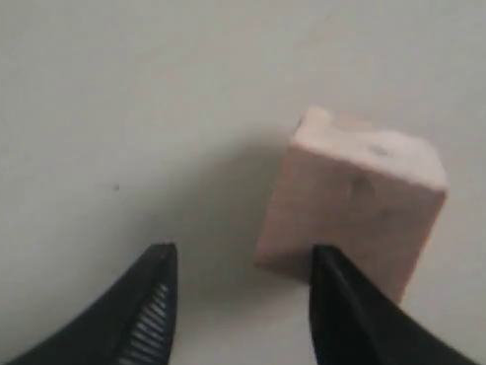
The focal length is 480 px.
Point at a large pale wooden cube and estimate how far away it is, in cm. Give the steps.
Location: (360, 188)
Opposite edges: (276, 183), (430, 230)
Size in pixels = sqrt((430 - 276)^2 + (230 - 183)^2) = 161 px
Physical size: about 3.5 cm
Distance from the camera = focal length * physical size / size in pixels = 480 * 3.5 / 161 = 10.4 cm
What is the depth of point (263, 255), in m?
0.119
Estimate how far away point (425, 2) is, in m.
0.157
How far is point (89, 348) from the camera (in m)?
0.073
